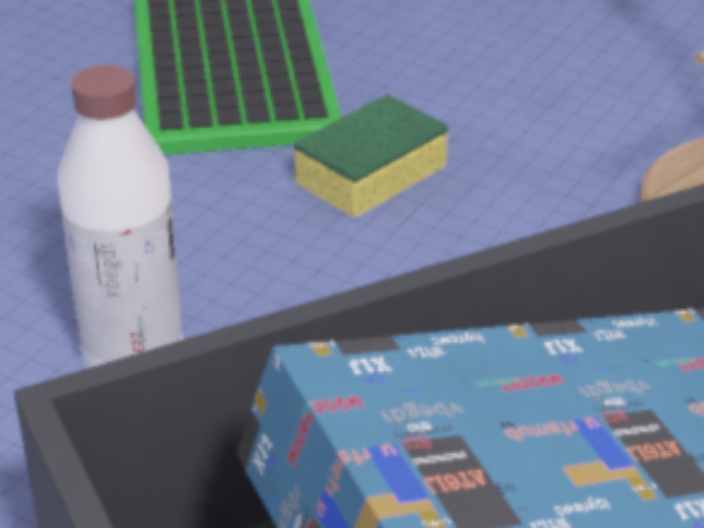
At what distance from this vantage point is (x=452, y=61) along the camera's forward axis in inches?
42.95

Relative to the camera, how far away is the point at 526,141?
100.7cm

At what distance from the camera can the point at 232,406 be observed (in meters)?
0.68

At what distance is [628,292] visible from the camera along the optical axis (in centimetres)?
75.8

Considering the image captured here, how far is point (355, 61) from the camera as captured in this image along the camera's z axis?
1090 mm

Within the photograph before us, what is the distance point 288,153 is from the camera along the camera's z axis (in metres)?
0.99

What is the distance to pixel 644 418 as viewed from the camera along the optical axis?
23.90 inches

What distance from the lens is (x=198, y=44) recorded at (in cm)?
107.4
